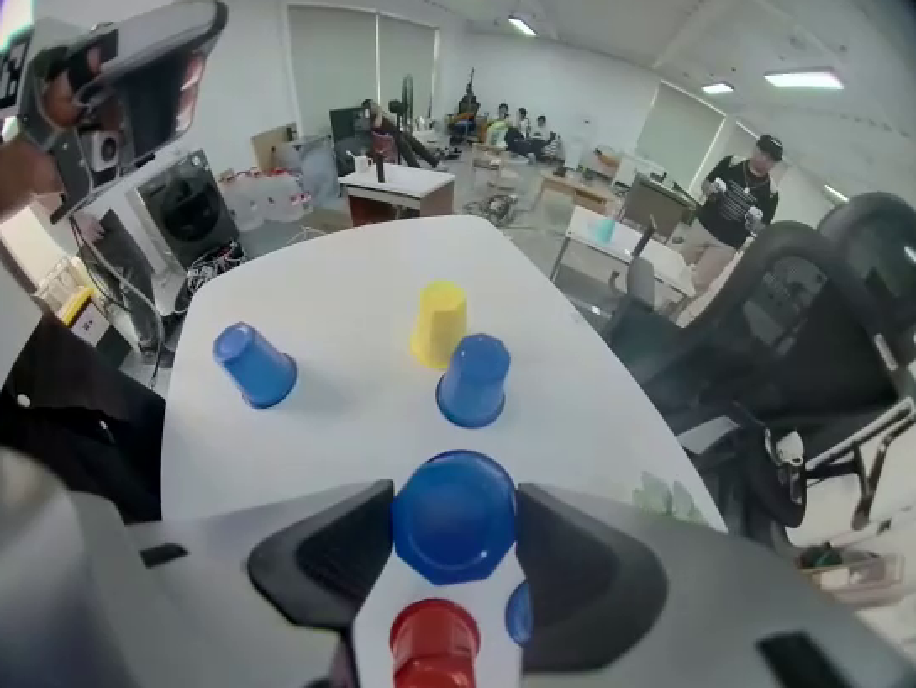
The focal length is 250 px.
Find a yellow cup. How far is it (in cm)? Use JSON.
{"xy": [441, 315], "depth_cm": 23.0}
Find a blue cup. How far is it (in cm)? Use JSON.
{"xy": [266, 375], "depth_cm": 21.7}
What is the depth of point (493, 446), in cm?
23.9
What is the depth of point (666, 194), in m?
2.442
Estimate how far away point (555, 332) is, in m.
0.332
